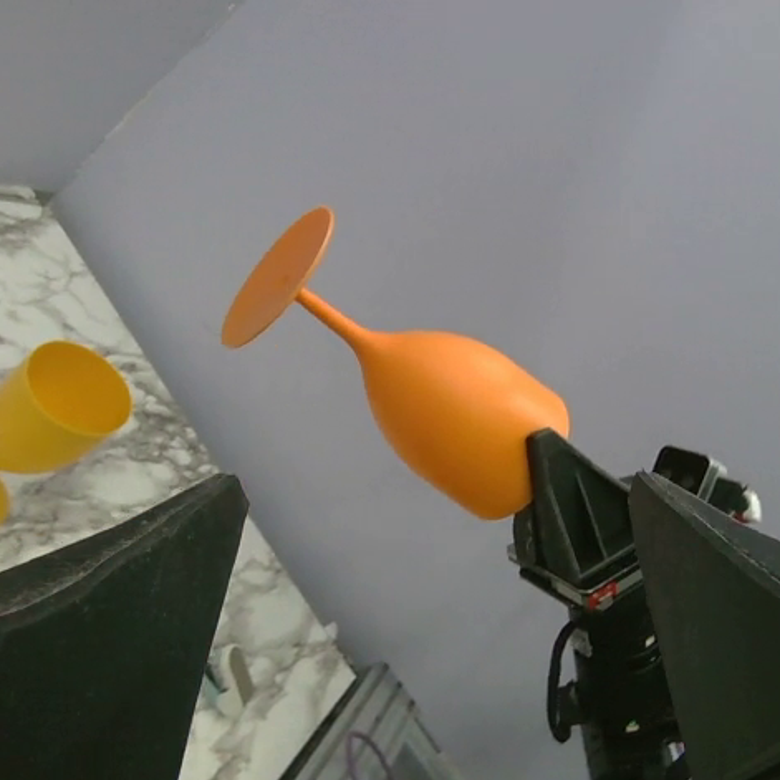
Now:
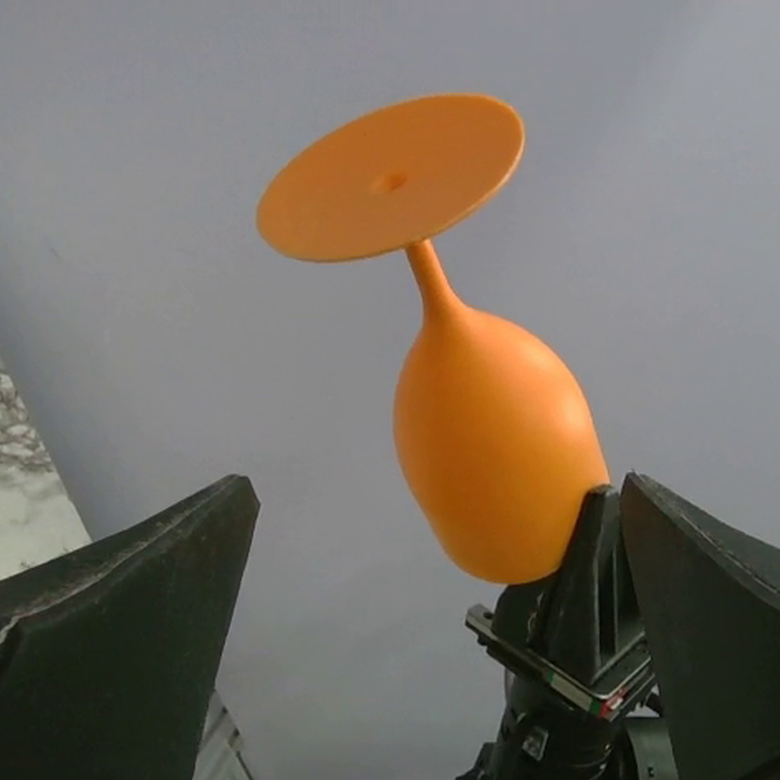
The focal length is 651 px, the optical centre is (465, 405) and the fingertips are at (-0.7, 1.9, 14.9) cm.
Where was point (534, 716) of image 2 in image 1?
[575, 623]
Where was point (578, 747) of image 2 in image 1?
[628, 642]
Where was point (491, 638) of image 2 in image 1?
[522, 567]
